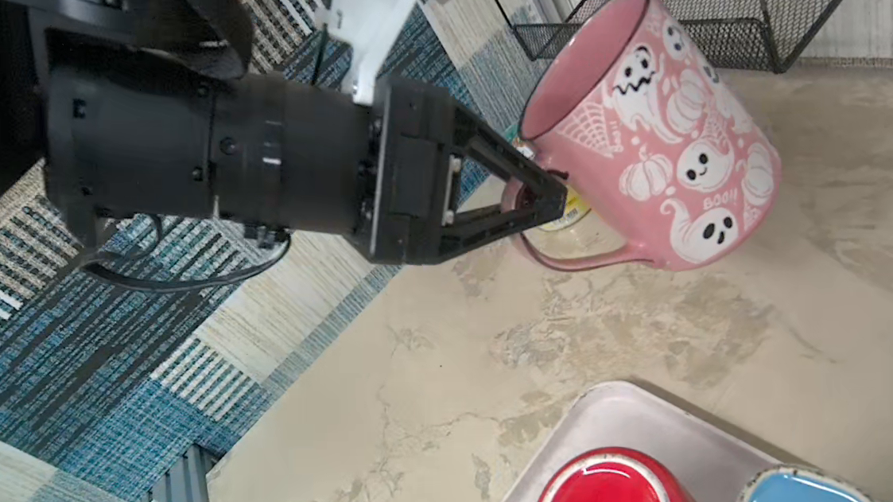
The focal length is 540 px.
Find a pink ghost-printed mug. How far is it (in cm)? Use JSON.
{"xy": [633, 118], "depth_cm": 23.8}
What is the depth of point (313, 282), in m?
0.717
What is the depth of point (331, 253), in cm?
71.6
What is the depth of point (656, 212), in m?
0.270
